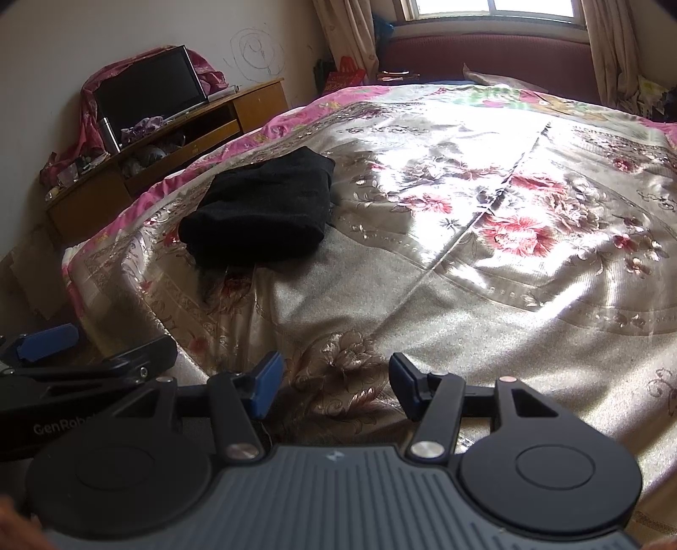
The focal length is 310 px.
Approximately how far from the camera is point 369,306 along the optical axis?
0.905 ft

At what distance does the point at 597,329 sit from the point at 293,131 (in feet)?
3.18

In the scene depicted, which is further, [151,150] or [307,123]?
[151,150]

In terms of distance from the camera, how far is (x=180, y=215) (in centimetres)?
62.0

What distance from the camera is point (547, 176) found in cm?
39.9

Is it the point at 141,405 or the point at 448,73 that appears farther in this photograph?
the point at 448,73

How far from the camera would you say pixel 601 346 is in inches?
7.49

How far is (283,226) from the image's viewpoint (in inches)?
14.05

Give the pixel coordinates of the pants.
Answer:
(262, 215)

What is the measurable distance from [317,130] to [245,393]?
889 mm

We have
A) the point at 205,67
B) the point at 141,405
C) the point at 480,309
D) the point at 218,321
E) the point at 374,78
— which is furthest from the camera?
the point at 374,78

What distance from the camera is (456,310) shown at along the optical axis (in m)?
0.26

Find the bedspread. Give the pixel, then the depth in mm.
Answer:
[465,254], 306 mm

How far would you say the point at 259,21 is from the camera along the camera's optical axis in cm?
163.8

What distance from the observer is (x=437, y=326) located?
25.0 cm

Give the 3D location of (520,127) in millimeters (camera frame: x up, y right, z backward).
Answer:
(364, 432, -569)

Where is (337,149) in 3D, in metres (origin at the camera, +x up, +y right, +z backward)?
(0.270, 0.006, -0.590)

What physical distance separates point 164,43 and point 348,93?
122.3 cm

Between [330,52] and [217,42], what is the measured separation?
1.09 metres
